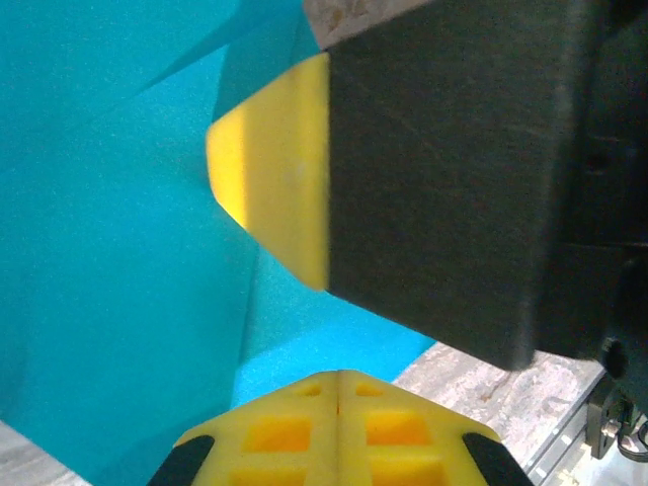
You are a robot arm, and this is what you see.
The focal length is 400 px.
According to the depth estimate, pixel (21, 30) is 64 mm from the camera.
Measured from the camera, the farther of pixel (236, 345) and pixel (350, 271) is pixel (236, 345).
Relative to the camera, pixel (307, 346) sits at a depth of 116 mm.
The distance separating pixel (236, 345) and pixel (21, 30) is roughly 77 mm.
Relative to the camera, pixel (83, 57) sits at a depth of 70 mm.
